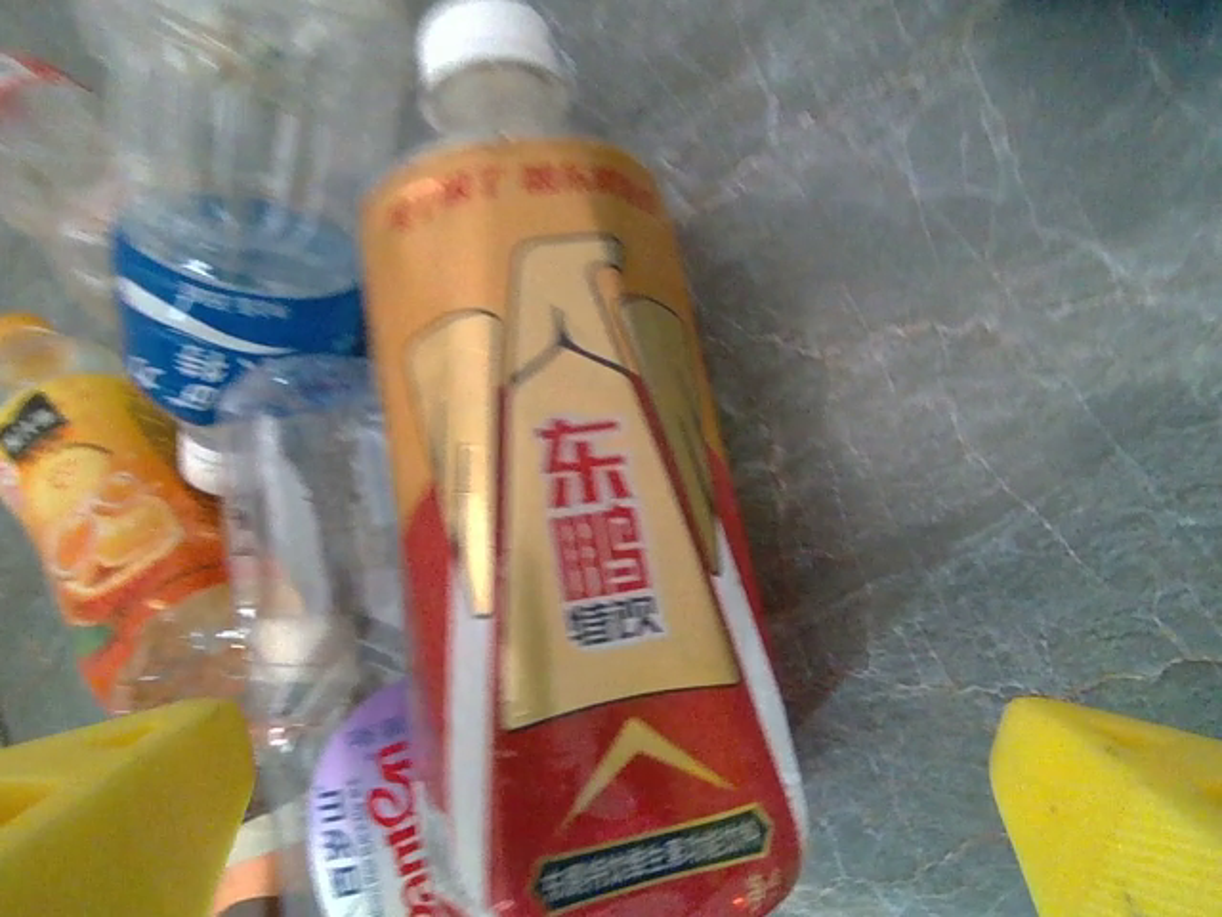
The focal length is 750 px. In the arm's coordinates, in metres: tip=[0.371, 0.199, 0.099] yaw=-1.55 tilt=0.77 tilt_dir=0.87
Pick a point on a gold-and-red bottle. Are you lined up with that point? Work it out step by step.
Gold-and-red bottle: at (573, 535)
Spot straight below the gripper: (716, 687)
Error right in the image ≈ -0.020 m
Error up in the image ≈ 0.022 m
Image right, in the arm's axes = (cos(yaw), sin(yaw)) = (cos(-1.55), sin(-1.55)) = (0.021, -1.000)
Image up, in the arm's axes = (-sin(yaw), cos(yaw)) = (1.000, 0.021)
Move = error right × image right + error up × image up = -0.020 × (0.021, -1.000) + 0.022 × (1.000, 0.021) = (0.022, 0.020) m
New position = tip + move = (0.371, 0.199) + (0.022, 0.020) = (0.393, 0.219) m
Length of the move = √(0.022² + 0.020²) = 0.030 m
Lined up (within 0.02 m)? 0.030 ≥ 0.02, so no
